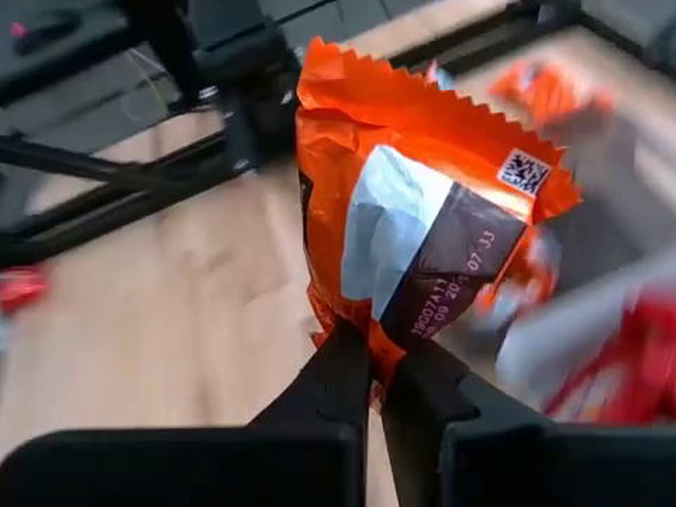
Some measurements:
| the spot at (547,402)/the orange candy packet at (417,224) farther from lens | the spot at (547,402) |
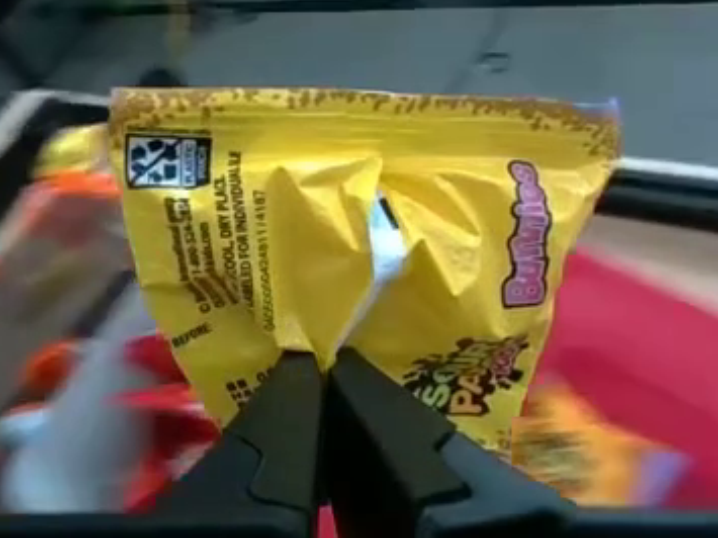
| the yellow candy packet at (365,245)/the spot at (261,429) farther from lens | the yellow candy packet at (365,245) |
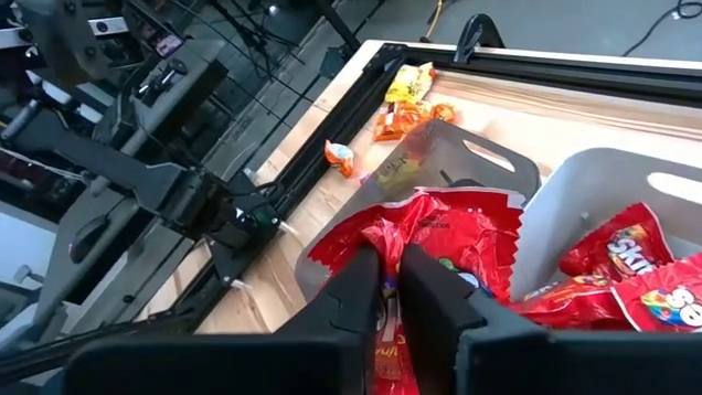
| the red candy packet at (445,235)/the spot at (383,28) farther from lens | the spot at (383,28) |
